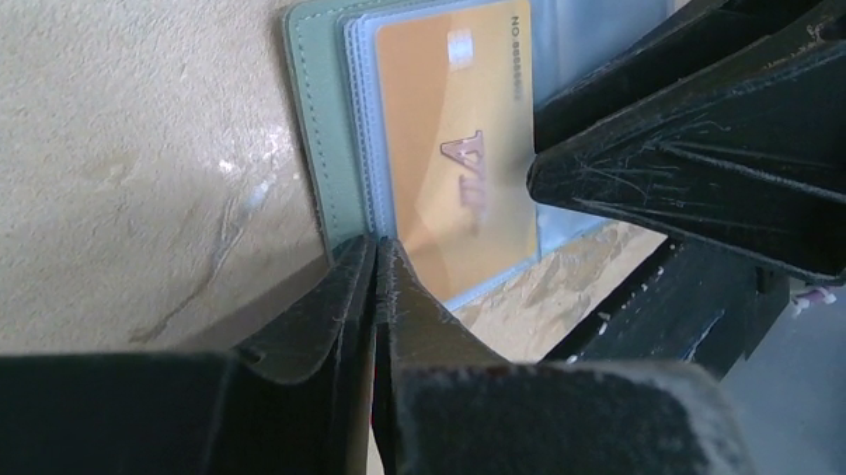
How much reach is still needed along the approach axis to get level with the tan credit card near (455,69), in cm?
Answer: Something like 3.6 centimeters.
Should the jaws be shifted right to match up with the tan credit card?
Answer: yes
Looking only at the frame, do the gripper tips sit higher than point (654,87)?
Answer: No.
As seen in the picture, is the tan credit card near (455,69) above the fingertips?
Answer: Yes.
